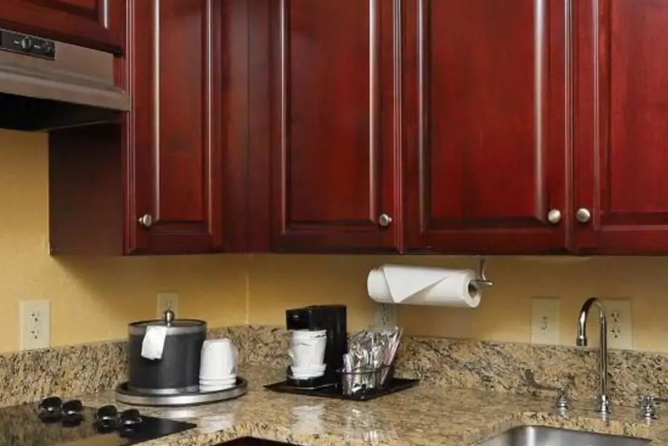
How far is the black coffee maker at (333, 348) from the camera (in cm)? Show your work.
Edges: (315, 305), (315, 384)
Real size ≈ 23.1 cm
Apparent size = 384 − 305 = 79 px
Focal length ≈ 810 px
Depth = focal length × real size / apparent size = 810 × 23.1 / 79 = 236.8 cm
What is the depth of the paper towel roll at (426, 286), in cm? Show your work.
Edges: (366, 278), (485, 286)
Real size ≈ 31.5 cm
Apparent size = √((485 − 366)² + (286 − 278)²) = 119 px
Depth = focal length × real size / apparent size = 810 × 31.5 / 119 = 214.4 cm
